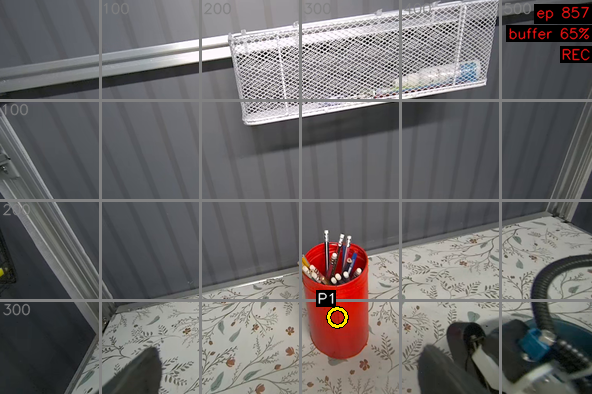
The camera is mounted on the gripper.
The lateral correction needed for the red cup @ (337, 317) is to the right.
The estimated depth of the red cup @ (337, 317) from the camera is 394 millimetres.
